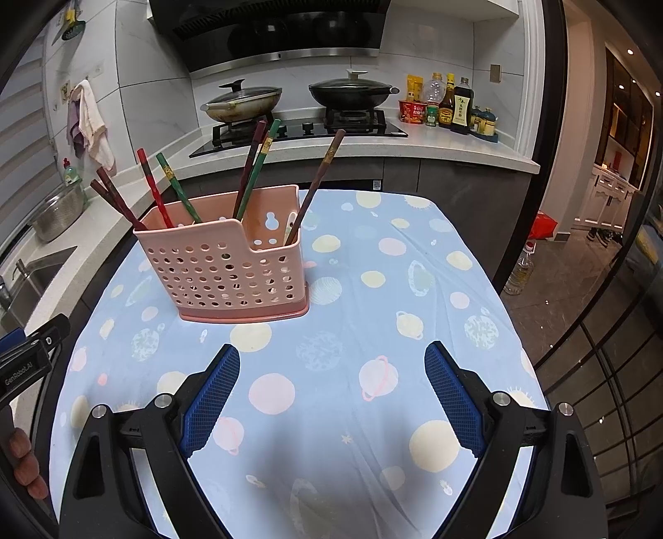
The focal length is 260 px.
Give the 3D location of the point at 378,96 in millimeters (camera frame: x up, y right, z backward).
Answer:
(648, 160, -739)

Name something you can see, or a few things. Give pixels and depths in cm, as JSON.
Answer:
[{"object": "floor", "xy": [551, 282], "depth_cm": 134.5}]

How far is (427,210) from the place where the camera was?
50.1 centimetres

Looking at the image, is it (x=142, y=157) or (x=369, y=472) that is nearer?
(x=369, y=472)

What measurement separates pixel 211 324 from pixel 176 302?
0.057 m

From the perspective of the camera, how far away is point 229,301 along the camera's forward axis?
288 millimetres

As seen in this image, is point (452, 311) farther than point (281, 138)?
No

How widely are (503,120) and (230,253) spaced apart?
123.9cm

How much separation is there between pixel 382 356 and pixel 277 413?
12.9 cm

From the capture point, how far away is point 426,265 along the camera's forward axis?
37.9 centimetres

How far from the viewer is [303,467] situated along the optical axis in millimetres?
188

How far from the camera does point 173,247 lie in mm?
227

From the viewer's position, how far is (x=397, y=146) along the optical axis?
0.675 m

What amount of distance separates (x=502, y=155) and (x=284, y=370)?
96.2cm

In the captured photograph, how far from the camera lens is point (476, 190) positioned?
78.7cm

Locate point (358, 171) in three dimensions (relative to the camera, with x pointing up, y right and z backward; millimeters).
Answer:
(330, 77, -741)

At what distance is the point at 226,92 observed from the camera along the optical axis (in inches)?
37.07

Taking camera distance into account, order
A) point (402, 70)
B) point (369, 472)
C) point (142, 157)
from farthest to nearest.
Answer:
1. point (402, 70)
2. point (142, 157)
3. point (369, 472)
